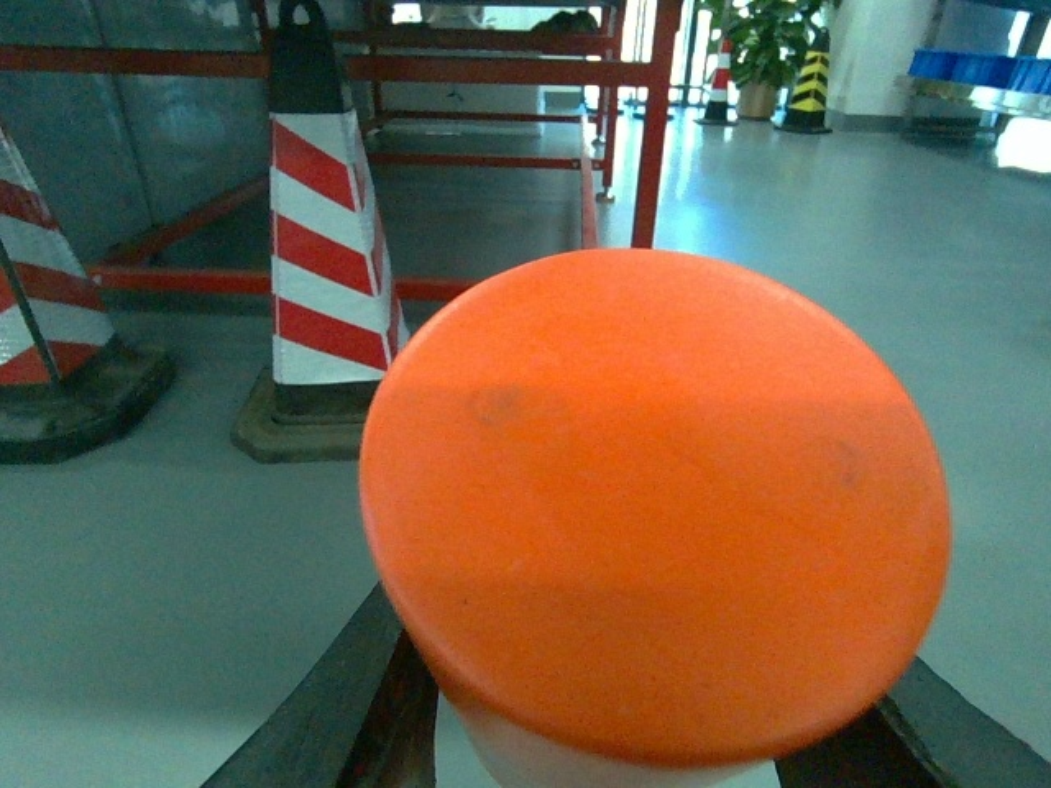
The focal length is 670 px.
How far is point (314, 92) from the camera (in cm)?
93.5
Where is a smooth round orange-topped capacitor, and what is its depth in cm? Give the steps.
Location: (657, 493)
Edges: (532, 262), (780, 757)
Size in pixels = √((780 - 532)² + (757 - 262)²) = 554 px
True size ≈ 5.6 cm
Distance from the camera = focal length × true size / size in pixels = 670 × 5.6 / 554 = 6.8 cm
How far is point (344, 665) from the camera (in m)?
0.071
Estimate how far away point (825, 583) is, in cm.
6.8
